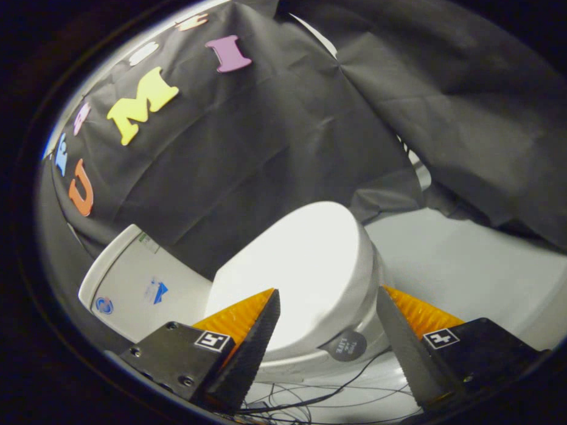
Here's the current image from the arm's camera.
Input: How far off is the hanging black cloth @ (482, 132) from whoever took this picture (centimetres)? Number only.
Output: 27.4
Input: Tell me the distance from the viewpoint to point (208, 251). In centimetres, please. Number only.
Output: 109.9
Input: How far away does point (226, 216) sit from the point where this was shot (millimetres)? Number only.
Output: 1040
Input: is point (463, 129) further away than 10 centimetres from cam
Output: yep
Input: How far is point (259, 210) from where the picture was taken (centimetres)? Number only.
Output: 107.0
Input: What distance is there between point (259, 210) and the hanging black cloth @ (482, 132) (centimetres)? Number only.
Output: 106.6
